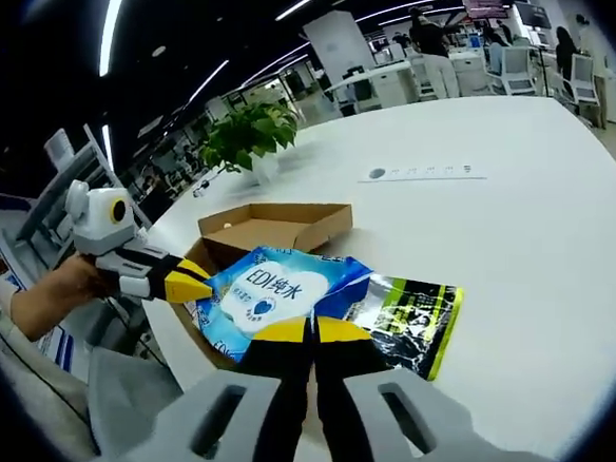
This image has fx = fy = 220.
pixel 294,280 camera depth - 167 mm
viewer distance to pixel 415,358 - 190 mm
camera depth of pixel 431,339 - 195 mm
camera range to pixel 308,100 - 4845 mm
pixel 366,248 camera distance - 346 mm
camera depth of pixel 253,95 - 5244 mm
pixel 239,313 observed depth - 161 mm
